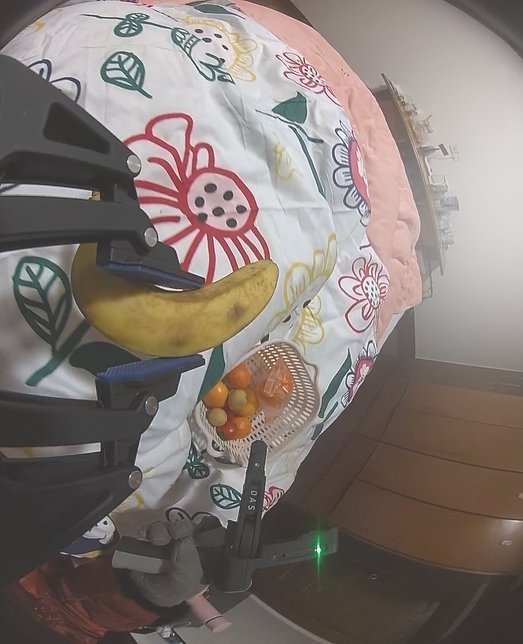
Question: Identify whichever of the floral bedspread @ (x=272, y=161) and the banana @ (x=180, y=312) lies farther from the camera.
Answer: The floral bedspread

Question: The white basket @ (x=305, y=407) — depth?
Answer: 0.375 m

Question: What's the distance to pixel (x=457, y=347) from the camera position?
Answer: 2.495 m

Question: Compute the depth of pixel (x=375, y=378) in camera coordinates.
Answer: 2.292 m

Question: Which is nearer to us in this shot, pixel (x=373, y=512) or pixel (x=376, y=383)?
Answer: Pixel (x=373, y=512)

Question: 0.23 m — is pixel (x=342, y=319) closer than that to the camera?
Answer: No

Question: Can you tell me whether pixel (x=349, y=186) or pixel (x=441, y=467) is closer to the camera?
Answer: Pixel (x=349, y=186)

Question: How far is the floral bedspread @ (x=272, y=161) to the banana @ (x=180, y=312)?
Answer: 0.232 m

